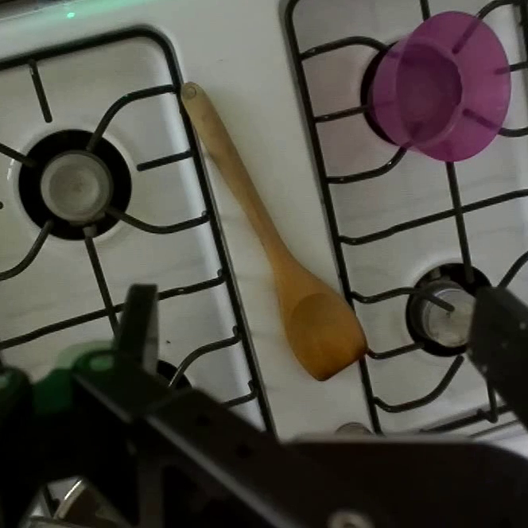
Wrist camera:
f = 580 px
Tell me the distance from the camera to the burner grate at (x=520, y=0). Report lengths in cm.
Answer: 53.8 cm
What's the z-distance of the stove at (x=75, y=203) from the camera? Report lengths in cm.
Answer: 52.4 cm
Can you tell how far the purple bowl is from the camera? Report lengths in cm.
Answer: 53.2 cm
I'm about to grab the purple bowl. How wide is it? Report lengths in cm.
Answer: 12.1 cm
